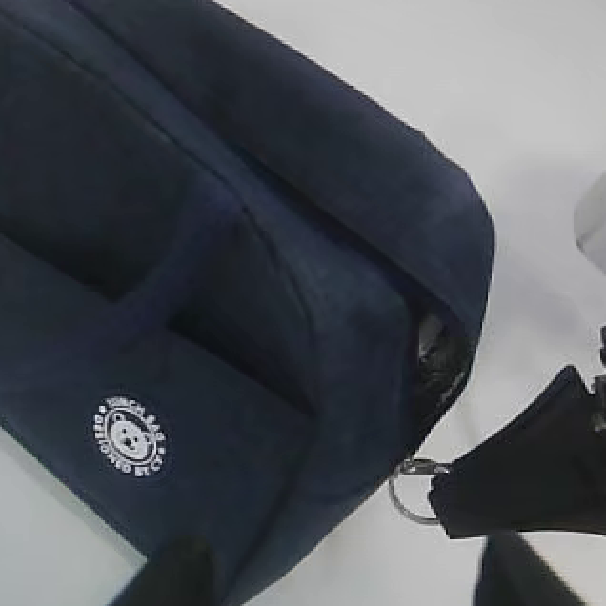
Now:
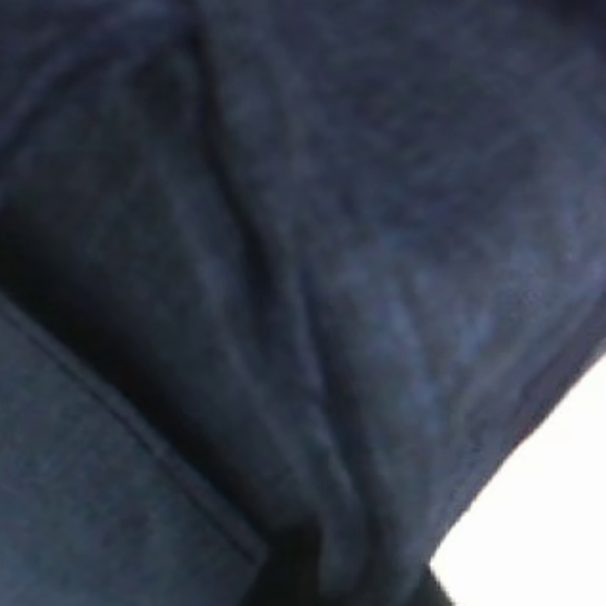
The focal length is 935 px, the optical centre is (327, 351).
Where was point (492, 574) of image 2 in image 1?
out of view
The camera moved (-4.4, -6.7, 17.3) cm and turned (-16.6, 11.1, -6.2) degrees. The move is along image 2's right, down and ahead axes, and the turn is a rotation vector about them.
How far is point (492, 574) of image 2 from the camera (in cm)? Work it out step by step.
In image 1: out of view, so can't triangulate
Depth by eye ~ 31.3 cm
